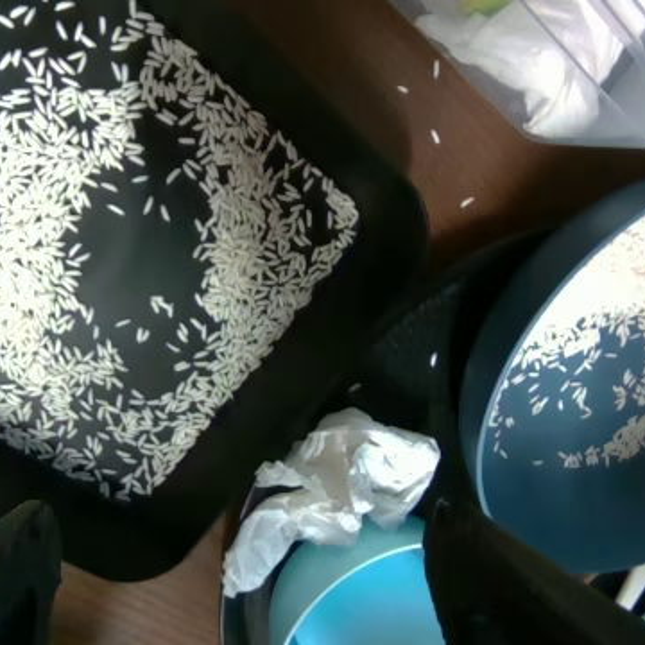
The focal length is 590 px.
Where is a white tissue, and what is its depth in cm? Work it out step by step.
Location: (361, 464)
Endpoints: (241, 524), (432, 440)
Apparent span = √((432 - 241)² + (524 - 440)²) = 209 px
Real span ≈ 9.0 cm
Depth = focal length × real span / apparent span = 590 × 9.0 / 209 = 25.4 cm
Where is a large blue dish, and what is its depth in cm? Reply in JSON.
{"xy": [608, 518], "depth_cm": 30.0}
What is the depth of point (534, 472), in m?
0.302
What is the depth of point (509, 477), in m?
0.296
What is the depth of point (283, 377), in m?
0.248
